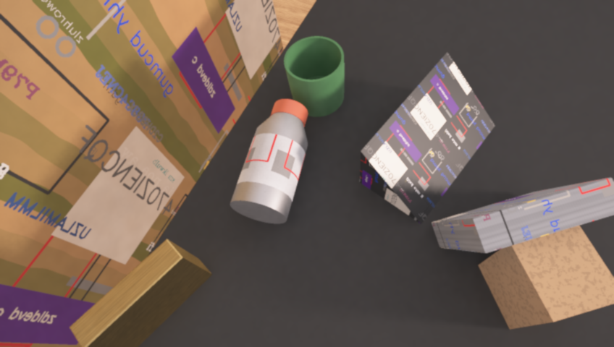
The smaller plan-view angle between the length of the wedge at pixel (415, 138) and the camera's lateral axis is 49°.
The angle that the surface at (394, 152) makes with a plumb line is 49°.
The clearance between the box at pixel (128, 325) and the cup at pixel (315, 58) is 155 mm.
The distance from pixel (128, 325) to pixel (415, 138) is 236 mm.
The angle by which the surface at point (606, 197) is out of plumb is 72°.
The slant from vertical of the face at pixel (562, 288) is 90°.
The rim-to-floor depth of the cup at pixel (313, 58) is 47 mm.
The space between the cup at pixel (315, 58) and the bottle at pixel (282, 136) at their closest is 11 mm.
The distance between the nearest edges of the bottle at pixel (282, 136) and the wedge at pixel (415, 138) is 46 mm.
